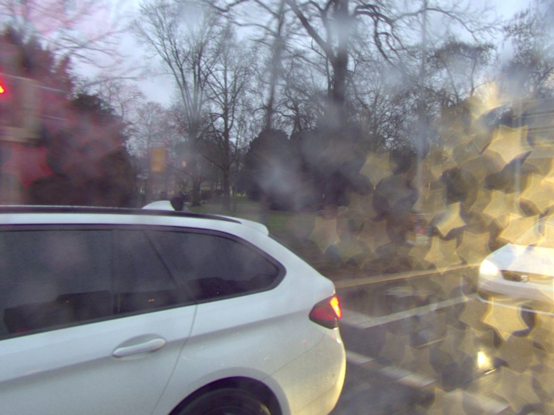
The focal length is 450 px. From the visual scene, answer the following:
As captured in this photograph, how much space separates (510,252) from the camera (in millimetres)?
6462

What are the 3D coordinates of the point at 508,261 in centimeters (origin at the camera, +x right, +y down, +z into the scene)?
(328, 74, 624)

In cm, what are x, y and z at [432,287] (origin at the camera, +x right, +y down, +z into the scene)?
(414, 206, 1182)

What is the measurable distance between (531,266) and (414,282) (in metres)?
4.47

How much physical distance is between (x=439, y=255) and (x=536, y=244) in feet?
15.5

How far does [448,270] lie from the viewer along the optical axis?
10926 mm

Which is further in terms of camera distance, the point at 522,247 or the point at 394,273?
the point at 394,273

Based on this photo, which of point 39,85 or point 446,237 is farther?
point 446,237

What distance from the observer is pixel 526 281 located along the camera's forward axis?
588 cm

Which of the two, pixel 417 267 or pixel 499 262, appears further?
pixel 417 267

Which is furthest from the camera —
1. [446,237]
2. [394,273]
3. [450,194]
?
[450,194]

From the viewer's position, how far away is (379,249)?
35.7 ft

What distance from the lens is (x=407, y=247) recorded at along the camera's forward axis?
1073 centimetres

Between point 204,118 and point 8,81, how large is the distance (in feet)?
118

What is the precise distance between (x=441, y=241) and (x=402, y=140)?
78.3 feet

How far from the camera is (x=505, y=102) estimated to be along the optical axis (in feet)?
63.0

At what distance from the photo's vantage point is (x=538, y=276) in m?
5.83

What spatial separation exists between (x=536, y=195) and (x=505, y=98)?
4832mm

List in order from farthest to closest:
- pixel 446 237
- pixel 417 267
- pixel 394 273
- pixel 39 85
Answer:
pixel 446 237 > pixel 417 267 > pixel 394 273 > pixel 39 85

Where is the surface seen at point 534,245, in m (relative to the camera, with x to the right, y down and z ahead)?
(3.81, 0.55, 6.51)

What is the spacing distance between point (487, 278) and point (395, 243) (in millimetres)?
6076

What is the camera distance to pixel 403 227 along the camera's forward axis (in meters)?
12.8

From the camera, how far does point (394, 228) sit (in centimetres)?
1297
